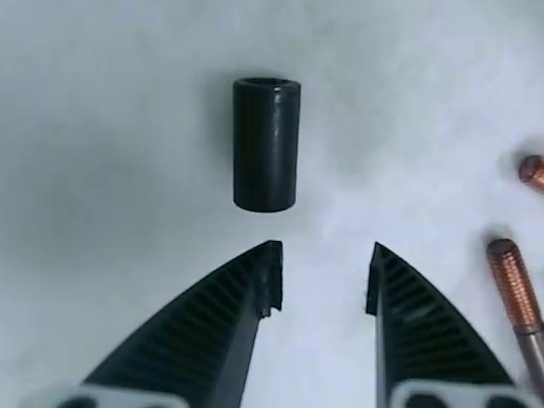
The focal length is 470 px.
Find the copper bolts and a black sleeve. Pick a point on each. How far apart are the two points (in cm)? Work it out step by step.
Copper bolts: pixel (518, 290), depth: about 14.3 cm
Black sleeve: pixel (266, 143), depth: about 12.0 cm
Difference in the image plane: about 8.5 cm
Depth difference = 14.3 - 12.0 = 2.3 cm
Straight-line distance = sqrt(difference in the image plane^2 + depth difference^2) = sqrt(8.5^2 + 2.3^2) = 8.8 cm
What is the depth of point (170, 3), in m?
0.125
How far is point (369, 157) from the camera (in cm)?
13.8
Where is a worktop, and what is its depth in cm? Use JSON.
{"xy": [83, 33], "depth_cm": 12.7}
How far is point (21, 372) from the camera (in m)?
0.164
